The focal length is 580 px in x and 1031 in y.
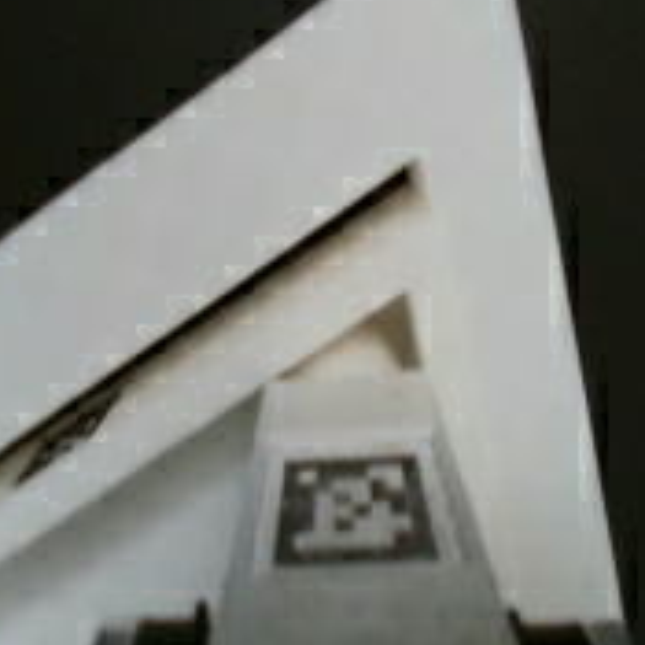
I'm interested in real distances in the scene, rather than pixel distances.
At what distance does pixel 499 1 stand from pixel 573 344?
36 millimetres

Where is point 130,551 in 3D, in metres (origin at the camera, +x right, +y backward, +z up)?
(-0.046, -0.139, -0.031)

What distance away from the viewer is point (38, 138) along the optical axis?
5.11 inches

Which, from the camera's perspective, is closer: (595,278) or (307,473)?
(307,473)

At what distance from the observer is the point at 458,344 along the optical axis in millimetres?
105

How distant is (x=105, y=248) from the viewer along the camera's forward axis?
10.5 cm

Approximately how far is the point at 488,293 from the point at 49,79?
0.10m

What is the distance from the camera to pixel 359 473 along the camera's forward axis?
77 mm

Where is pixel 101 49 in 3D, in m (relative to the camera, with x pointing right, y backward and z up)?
(-0.048, -0.127, 0.033)

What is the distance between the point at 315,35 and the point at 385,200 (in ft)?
0.07

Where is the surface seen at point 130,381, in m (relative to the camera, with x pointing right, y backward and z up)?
(-0.039, -0.119, -0.007)

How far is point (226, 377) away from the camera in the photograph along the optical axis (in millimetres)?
107

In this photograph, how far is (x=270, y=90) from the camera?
0.330 ft

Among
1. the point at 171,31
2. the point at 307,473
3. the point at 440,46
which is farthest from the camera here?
the point at 171,31

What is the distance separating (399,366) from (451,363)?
1.5 cm

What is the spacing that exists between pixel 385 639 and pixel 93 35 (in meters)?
0.10

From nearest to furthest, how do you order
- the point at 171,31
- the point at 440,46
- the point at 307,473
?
1. the point at 307,473
2. the point at 440,46
3. the point at 171,31

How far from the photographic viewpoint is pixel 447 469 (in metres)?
0.07

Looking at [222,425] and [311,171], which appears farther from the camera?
[222,425]

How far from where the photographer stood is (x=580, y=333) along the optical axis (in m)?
0.13

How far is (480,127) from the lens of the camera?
0.330ft

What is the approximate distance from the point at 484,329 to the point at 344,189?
2.9 centimetres

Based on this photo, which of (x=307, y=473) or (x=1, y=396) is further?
(x=1, y=396)
